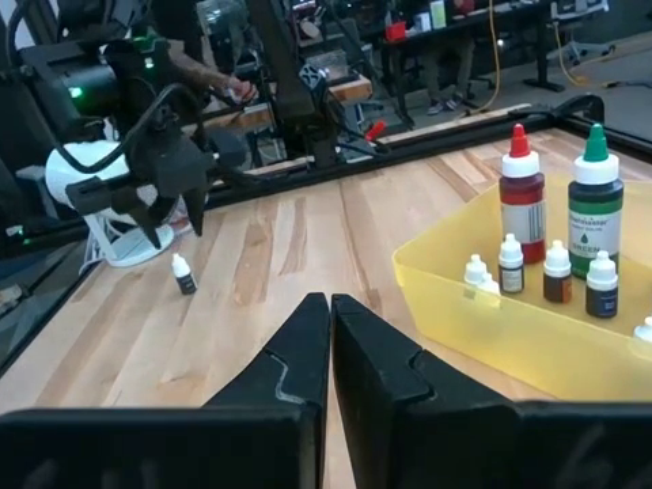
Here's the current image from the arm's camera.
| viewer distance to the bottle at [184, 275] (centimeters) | 48.3 |
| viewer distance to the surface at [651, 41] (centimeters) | 468.6 |
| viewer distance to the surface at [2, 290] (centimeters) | 243.9 |
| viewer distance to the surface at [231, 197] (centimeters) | 74.4 |
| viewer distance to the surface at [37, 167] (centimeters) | 204.6 |
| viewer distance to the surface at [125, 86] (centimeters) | 38.3 |
